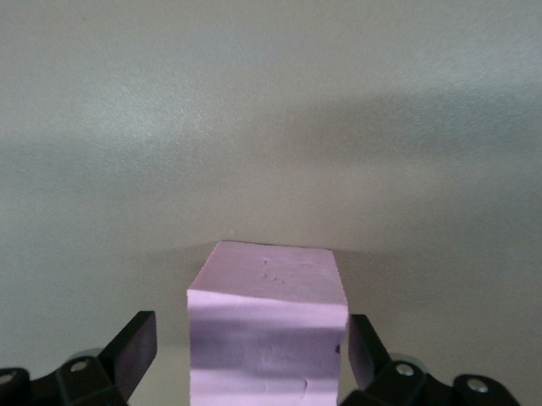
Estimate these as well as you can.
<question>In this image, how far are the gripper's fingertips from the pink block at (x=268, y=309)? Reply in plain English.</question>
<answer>The straight-line distance between the gripper tips and the pink block at (x=268, y=309) is 4.1 centimetres.</answer>
